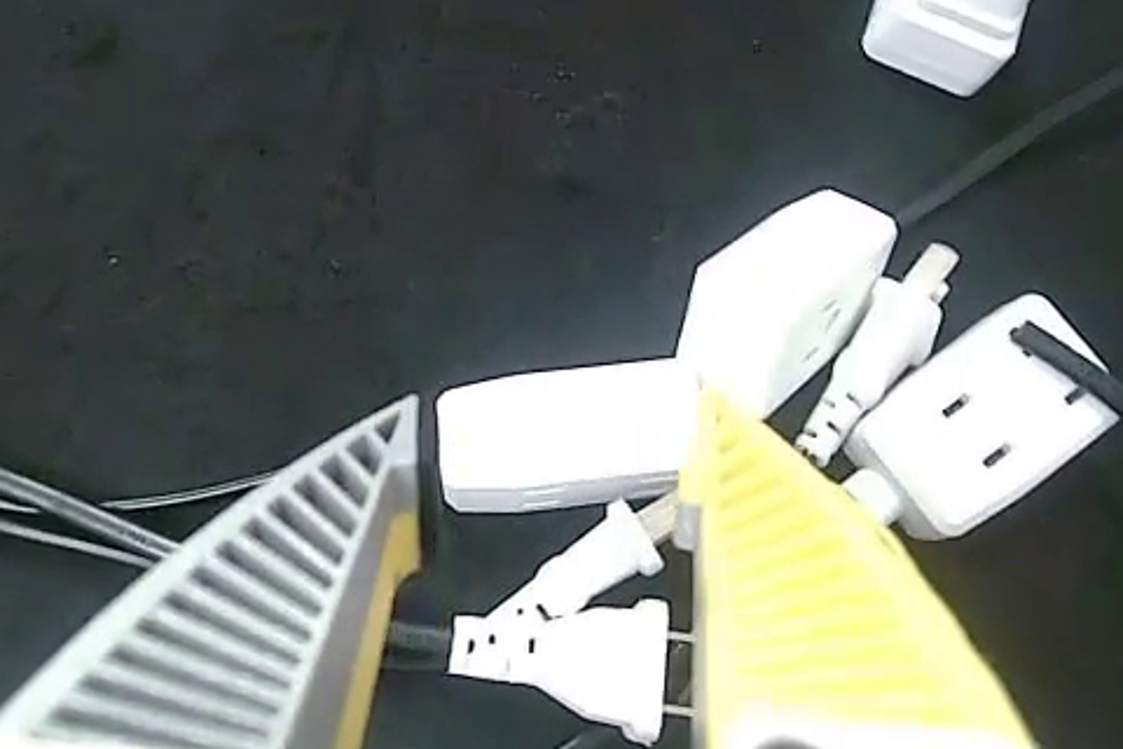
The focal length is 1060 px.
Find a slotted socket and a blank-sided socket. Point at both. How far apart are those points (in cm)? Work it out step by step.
Slotted socket: at (976, 420), depth ~ 21.0 cm
Blank-sided socket: at (546, 429), depth ~ 19.2 cm
Offset across the image ~ 8.6 cm
Depth offset = 21.0 - 19.2 = 1.8 cm
Distance = sqrt(offset across the image**2 + depth offset**2) = sqrt(8.6**2 + 1.8**2) = 8.8 cm
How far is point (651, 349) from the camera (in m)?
0.228
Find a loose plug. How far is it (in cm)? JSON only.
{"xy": [569, 642], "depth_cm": 19.0}
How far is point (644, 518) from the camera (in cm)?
19.7
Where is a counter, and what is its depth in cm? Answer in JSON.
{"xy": [113, 69], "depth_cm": 23.9}
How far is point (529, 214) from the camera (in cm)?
23.7
